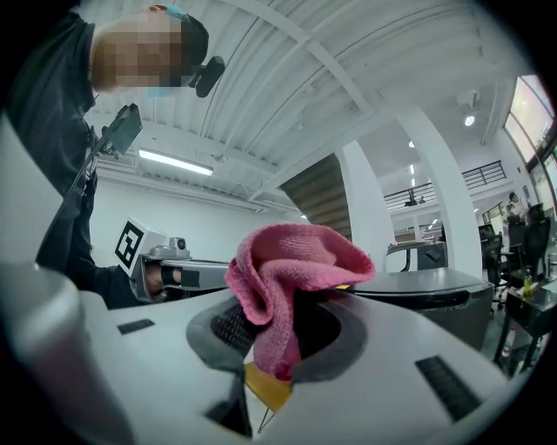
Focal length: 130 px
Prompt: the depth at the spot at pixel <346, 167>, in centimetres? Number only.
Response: 146.5

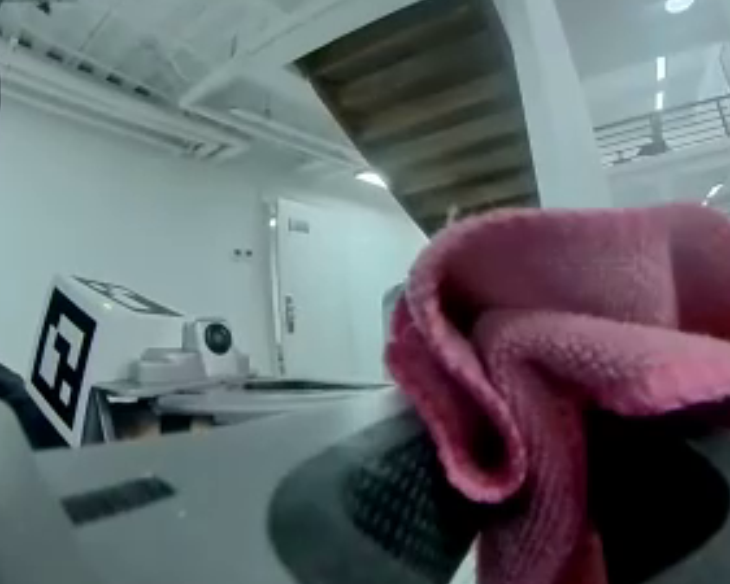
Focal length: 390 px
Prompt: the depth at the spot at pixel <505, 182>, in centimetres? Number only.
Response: 263.7

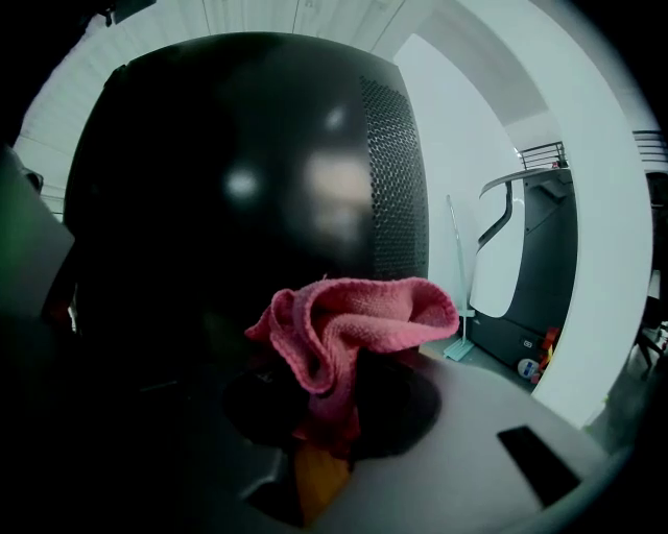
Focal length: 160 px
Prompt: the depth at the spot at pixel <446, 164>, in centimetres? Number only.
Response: 90.2

